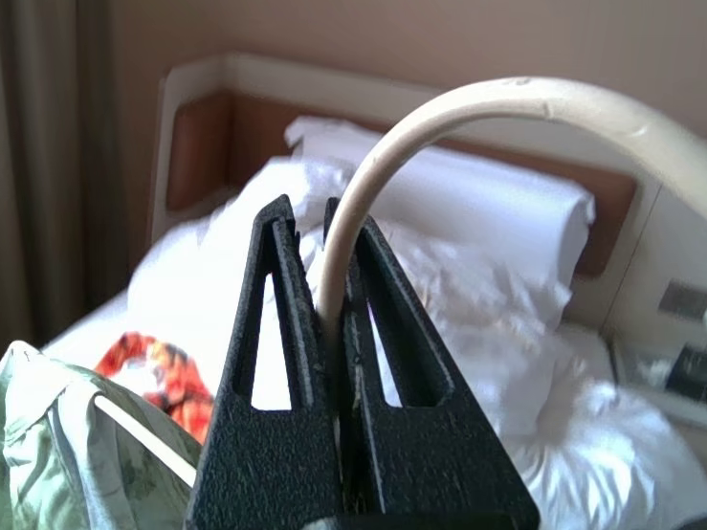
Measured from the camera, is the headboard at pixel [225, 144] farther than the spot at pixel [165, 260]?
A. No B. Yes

B.

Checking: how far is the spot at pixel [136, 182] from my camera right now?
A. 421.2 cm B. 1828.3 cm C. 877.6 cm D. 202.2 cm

D.

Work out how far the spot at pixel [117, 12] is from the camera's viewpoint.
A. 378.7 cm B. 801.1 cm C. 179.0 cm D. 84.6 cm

C.

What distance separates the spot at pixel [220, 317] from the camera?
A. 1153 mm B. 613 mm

A.

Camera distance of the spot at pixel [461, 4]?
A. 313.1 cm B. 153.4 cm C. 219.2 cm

B.

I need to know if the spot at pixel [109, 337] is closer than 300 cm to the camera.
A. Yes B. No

A.

